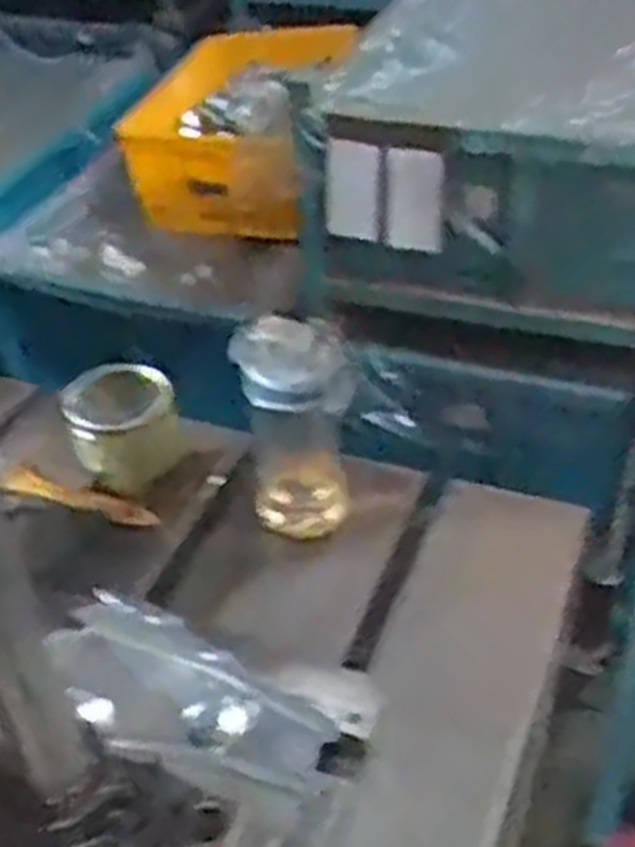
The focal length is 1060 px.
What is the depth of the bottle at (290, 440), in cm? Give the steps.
Opposite edges: (277, 314), (317, 539)
Real size ≈ 17.8 cm
Apparent size = √((317 - 277)² + (539 - 314)²) = 229 px
Depth = focal length × real size / apparent size = 1060 × 17.8 / 229 = 82.4 cm
